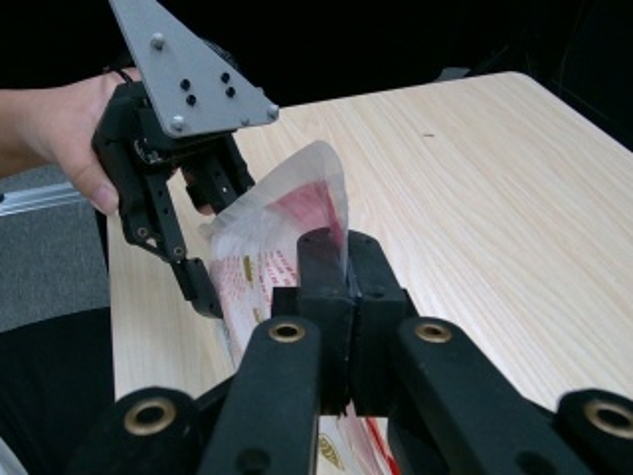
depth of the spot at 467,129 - 54.1 centimeters
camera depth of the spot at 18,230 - 117.3 centimeters
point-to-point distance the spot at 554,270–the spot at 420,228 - 12.5 centimeters
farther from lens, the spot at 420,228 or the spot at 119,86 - the spot at 420,228
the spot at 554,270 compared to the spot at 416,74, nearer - the spot at 554,270
